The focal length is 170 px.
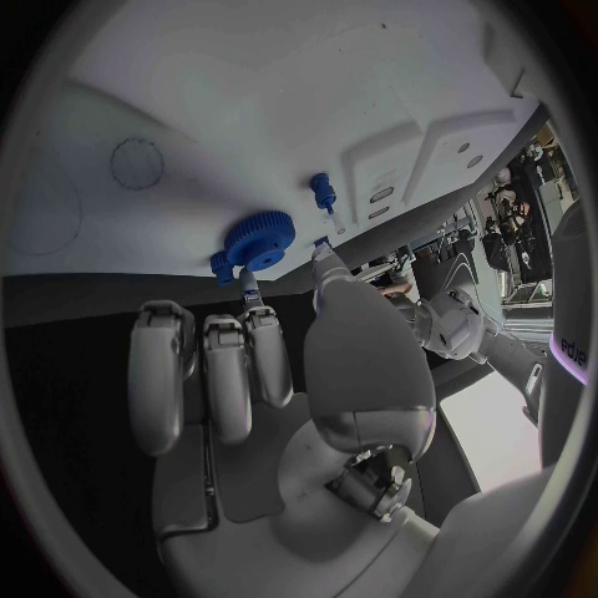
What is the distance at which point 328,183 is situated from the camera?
0.097 m

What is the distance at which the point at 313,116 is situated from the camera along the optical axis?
0.189 feet

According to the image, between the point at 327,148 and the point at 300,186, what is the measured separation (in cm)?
2.9

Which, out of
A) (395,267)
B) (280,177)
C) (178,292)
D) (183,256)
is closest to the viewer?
(280,177)

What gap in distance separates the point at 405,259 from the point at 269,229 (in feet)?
4.486

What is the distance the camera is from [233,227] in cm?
11.5

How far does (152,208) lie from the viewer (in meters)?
0.065

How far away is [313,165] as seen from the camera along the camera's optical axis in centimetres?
8.7

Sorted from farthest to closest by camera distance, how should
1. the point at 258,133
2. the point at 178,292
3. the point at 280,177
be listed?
the point at 178,292 > the point at 280,177 > the point at 258,133

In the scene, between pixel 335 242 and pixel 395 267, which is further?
pixel 395 267

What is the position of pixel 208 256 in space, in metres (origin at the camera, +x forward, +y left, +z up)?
(0.135, 0.075, 0.030)

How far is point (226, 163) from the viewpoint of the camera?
6.7 centimetres

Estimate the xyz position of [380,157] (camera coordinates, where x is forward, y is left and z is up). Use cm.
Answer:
(8.1, -5.3, 6.9)

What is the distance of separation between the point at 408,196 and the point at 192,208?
20.1cm

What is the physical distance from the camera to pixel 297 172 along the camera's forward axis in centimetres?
9.0

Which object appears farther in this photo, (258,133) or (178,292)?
(178,292)

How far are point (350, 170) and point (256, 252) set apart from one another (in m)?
0.081

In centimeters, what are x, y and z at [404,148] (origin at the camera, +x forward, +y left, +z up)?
(7.7, -7.0, 7.6)

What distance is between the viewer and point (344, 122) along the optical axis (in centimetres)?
6.3

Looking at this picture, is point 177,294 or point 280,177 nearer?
point 280,177

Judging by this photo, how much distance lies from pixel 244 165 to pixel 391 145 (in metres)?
0.085

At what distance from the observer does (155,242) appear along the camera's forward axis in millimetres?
87

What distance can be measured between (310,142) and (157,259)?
12.3cm
